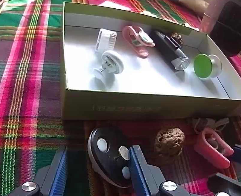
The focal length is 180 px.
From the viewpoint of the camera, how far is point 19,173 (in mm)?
102

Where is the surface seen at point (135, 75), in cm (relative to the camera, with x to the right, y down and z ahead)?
(1.6, -2.5, 20.0)

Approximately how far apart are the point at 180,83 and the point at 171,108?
0.075 meters

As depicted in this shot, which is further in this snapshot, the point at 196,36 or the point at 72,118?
the point at 196,36

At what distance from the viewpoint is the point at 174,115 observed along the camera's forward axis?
169 millimetres

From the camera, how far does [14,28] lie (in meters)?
0.191

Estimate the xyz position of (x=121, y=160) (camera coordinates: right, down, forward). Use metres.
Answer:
(0.001, 0.042, 0.118)

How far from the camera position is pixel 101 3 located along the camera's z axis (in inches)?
11.96

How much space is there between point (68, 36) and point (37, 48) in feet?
0.139

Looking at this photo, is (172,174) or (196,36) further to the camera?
(196,36)

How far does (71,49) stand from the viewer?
192 millimetres

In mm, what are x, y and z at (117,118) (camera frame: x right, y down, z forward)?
(-2, 17, 151)

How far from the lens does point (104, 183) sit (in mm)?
119

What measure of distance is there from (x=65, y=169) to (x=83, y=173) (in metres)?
0.022

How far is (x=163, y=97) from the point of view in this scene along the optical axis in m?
0.140

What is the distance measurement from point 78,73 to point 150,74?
0.082 m

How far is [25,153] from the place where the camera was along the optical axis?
112 millimetres

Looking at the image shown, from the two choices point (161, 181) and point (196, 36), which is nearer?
point (161, 181)

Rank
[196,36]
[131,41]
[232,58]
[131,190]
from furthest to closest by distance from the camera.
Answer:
[232,58], [196,36], [131,41], [131,190]

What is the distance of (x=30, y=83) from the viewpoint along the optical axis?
0.490 feet

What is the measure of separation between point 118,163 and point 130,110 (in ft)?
0.145

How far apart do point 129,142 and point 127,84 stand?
7.1 centimetres

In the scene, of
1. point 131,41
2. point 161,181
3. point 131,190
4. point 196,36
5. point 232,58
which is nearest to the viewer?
point 161,181
